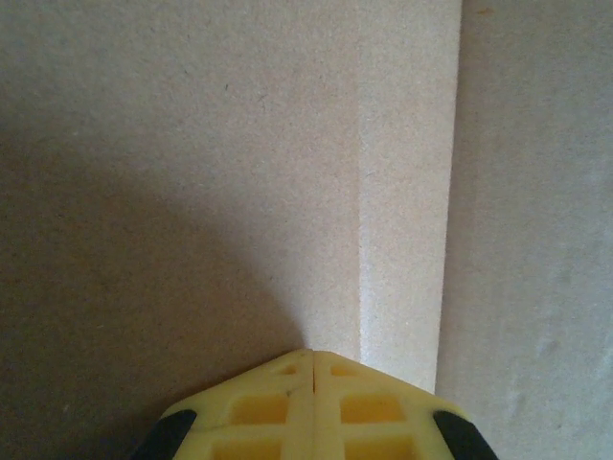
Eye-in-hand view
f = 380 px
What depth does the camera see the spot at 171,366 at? 0.072 meters.
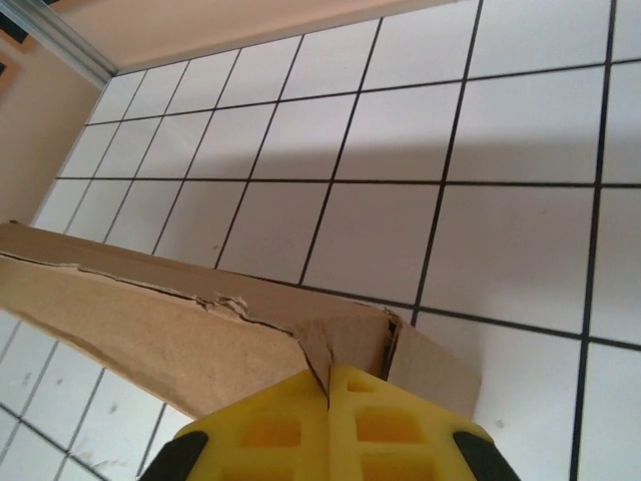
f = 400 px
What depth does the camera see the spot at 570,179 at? 0.262 meters.
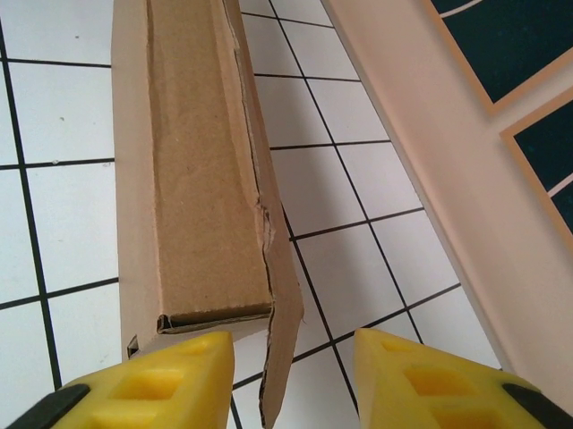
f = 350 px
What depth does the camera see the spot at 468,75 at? 0.409 meters.
